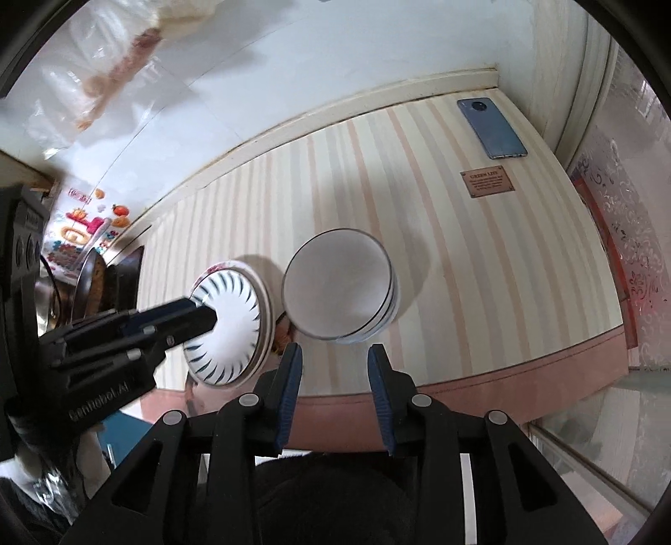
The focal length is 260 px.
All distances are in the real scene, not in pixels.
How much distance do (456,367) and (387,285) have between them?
5.85 inches

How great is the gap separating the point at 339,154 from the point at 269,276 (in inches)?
9.49

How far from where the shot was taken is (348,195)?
1.247ft

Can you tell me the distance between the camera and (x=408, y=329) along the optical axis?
30.2 cm

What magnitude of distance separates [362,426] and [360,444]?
0.083 feet

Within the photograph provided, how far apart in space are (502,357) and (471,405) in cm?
6.7

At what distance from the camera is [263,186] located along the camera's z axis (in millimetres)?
455

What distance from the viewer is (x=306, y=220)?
1.299ft

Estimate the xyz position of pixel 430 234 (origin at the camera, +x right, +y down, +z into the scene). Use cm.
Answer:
(12.5, -6.4, 32.1)

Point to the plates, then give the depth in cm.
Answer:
(235,330), 36.5 cm

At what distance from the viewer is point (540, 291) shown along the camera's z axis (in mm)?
250

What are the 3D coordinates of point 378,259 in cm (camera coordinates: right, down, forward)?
(3.7, -2.1, 22.3)

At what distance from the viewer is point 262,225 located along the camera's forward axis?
0.428 meters

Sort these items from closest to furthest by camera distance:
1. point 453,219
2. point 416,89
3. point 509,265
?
point 509,265 → point 453,219 → point 416,89

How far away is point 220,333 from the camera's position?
14.88 inches

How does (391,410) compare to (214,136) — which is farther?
(214,136)

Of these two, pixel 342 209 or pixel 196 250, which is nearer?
pixel 342 209

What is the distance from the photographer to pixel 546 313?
24.0 cm
